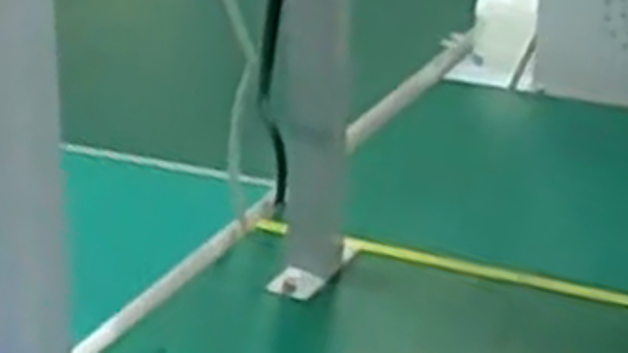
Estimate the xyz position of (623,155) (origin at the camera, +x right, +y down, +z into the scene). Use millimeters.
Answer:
(287, -19, 1313)

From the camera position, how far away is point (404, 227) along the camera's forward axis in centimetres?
135.1

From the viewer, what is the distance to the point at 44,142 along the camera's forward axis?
618mm

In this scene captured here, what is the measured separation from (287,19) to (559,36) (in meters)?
0.45

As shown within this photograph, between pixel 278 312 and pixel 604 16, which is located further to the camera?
pixel 604 16

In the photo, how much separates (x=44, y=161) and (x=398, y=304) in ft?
1.21

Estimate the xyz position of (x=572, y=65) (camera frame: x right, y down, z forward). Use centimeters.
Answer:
(23.9, -10.3, 130.8)

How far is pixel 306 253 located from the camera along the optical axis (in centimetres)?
96.8

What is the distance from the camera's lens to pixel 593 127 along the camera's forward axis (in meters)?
1.31

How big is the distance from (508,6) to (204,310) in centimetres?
62.8

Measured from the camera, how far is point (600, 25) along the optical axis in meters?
1.29

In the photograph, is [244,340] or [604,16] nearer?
[244,340]

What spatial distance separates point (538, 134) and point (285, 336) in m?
0.50

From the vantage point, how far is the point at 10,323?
2.085 ft

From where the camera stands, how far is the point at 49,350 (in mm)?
644

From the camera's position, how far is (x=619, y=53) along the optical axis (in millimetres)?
1287

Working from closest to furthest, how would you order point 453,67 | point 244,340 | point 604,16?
point 244,340, point 604,16, point 453,67

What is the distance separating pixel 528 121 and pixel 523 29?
4.70 inches

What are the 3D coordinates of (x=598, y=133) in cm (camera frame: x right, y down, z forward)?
(26.4, -4.0, 131.1)

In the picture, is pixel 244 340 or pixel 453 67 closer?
pixel 244 340

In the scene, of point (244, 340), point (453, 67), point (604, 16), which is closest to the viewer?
point (244, 340)

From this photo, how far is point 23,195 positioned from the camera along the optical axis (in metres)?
0.62

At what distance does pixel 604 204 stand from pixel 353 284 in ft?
1.47
